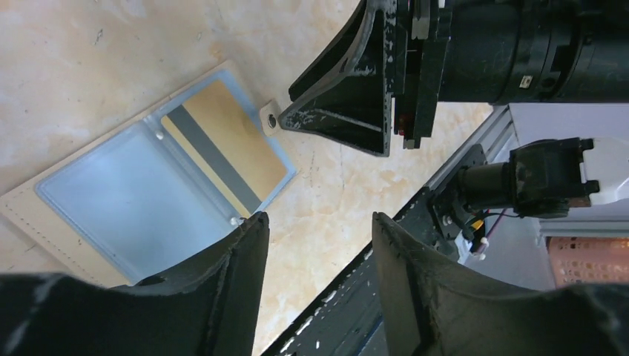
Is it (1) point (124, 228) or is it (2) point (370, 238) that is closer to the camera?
(1) point (124, 228)

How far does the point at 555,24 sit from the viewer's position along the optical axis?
0.144m

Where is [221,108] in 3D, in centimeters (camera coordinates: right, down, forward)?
(-6.9, -4.9, 22.6)

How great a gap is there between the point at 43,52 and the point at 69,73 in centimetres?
1.3

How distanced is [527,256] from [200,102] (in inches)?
26.58

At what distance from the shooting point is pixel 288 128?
0.226 meters

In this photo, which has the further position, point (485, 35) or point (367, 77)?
point (367, 77)

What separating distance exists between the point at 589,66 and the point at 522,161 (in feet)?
0.847

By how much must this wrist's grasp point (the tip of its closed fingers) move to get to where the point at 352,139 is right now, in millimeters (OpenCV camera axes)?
(22, -45, 64)

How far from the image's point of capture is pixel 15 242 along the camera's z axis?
149 millimetres

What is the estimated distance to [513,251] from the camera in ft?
1.899

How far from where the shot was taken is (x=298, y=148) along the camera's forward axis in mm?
272

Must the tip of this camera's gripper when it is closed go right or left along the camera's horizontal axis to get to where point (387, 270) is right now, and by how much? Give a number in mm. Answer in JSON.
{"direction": "right", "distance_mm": 25}

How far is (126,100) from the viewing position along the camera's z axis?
0.615ft

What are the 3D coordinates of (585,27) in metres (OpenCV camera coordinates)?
(0.118, -0.066, 0.140)

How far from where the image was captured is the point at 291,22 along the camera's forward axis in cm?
28.3

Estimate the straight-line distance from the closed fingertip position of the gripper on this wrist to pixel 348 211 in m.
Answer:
0.161

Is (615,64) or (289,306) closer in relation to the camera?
(615,64)

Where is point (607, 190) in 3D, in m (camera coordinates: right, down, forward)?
(0.289, 0.012, 0.318)

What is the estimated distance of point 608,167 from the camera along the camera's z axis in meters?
0.320

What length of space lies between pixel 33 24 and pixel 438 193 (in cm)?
39.9

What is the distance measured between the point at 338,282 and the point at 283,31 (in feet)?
0.743

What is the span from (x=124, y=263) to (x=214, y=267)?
5.00 inches

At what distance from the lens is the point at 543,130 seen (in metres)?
0.655

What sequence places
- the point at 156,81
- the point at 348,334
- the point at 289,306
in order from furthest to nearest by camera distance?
the point at 348,334, the point at 289,306, the point at 156,81

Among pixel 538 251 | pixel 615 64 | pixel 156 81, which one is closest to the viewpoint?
pixel 615 64

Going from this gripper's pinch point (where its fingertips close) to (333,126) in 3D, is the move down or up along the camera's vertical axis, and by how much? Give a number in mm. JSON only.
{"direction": "up", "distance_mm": 54}
